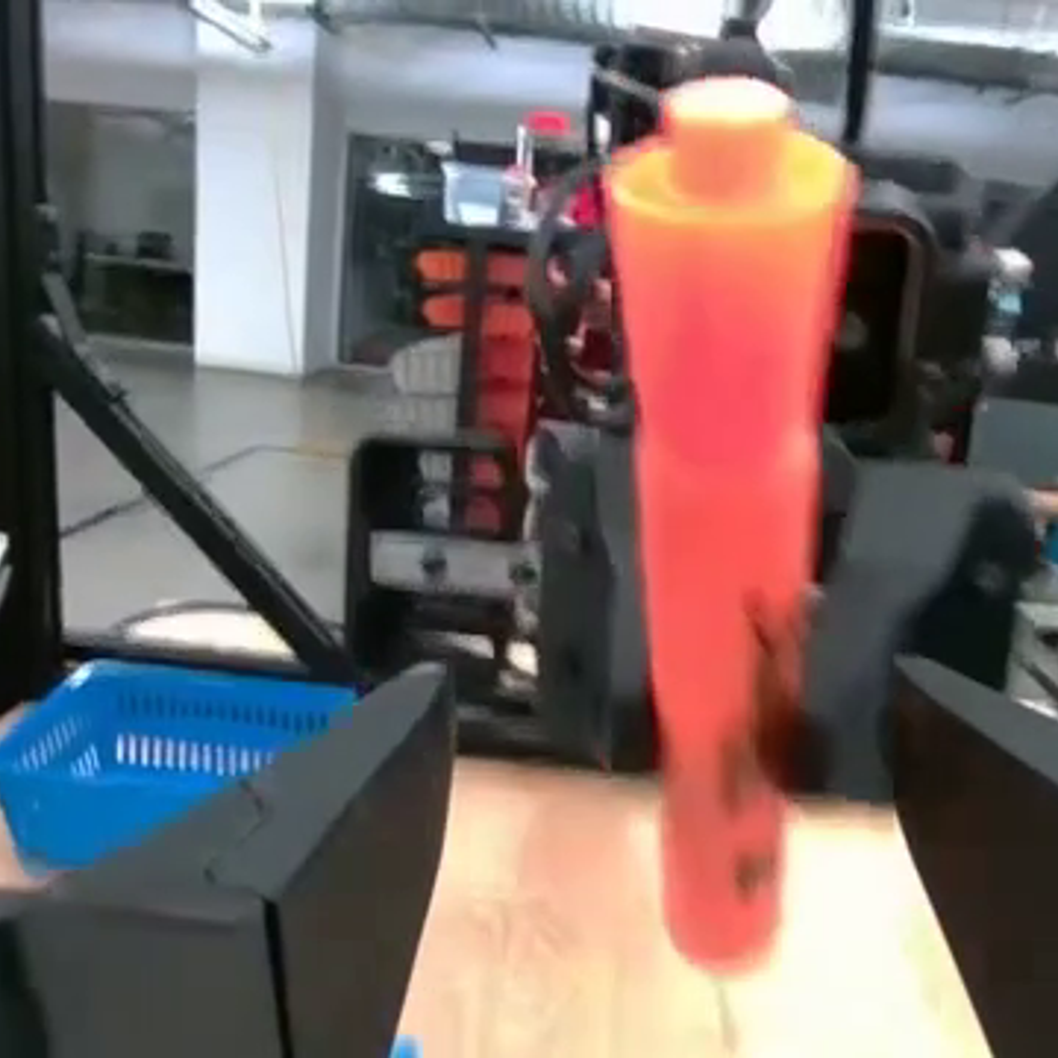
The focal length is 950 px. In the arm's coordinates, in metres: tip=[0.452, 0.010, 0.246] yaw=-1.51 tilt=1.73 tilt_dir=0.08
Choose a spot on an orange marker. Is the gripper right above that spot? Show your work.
Orange marker: pixel (730, 192)
Spot straight below the gripper: (661, 693)
Offset right in the image ≈ -0.002 m
Offset up in the image ≈ -0.014 m, ignoring height (the point only appears above the landing spot because of the viewpoint)
Image right, in the arm's axes = (cos(yaw), sin(yaw)) = (cos(-1.51), sin(-1.51)) = (0.061, -0.998)
Image up, in the arm's axes = (-sin(yaw), cos(yaw)) = (0.998, 0.061)
Move = offset right × image right + offset up × image up = -0.002 × (0.061, -0.998) + (-0.014) × (0.998, 0.061) = (-0.014, 0.001) m
Goal = tip + move = (0.452, 0.010) + (-0.014, 0.001) = (0.438, 0.011) m
Length of the move = √((-0.014)² + 0.001²) = 0.014 m
Lined up (within 0.02 m)? 0.014 < 0.02, so yes
